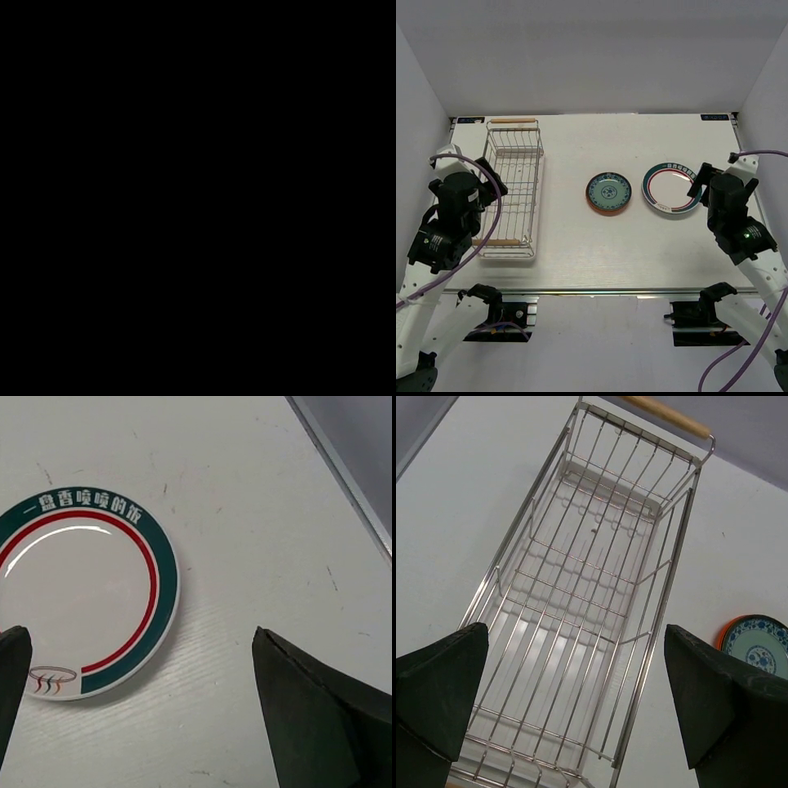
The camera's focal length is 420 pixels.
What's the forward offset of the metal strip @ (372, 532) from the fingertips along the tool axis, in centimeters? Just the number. 21.8
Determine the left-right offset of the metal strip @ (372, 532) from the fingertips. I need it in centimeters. 21.1 right
